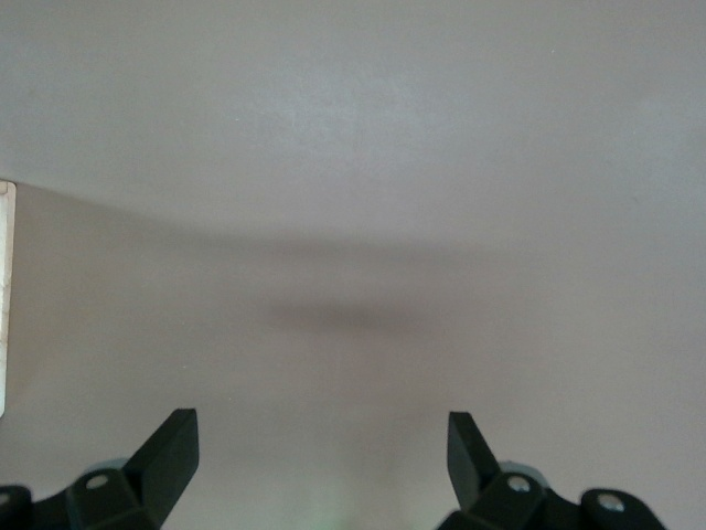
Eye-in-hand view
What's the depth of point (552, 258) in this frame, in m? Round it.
0.57 metres

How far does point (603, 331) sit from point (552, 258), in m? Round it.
0.13 metres

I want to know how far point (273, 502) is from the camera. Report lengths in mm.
724 millimetres

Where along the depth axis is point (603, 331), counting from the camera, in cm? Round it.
59 centimetres

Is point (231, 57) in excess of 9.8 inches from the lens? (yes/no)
yes

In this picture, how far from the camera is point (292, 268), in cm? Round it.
56 centimetres

